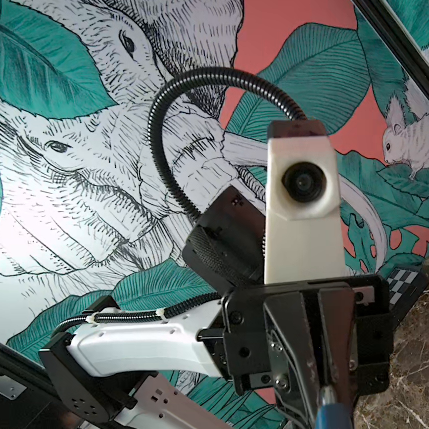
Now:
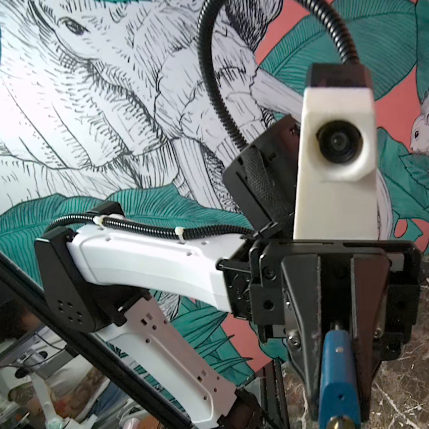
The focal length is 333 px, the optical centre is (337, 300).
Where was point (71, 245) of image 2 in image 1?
[71, 347]
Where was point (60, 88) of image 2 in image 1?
[56, 202]
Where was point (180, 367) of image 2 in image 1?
out of view
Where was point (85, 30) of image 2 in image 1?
[68, 146]
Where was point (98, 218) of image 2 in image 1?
[90, 317]
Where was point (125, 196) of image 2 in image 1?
[130, 280]
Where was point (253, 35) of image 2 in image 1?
[213, 105]
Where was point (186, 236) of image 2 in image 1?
[167, 315]
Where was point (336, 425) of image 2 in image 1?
moved
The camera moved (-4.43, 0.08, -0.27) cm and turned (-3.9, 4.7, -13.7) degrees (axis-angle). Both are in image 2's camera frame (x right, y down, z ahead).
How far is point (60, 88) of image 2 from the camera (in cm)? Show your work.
In image 1: (56, 202)
Lens distortion: small, but non-square pixels can throw off triangulation
Depth ~ 58.8 cm
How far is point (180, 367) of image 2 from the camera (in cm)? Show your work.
In image 1: out of view, so can't triangulate
Depth ~ 44.9 cm
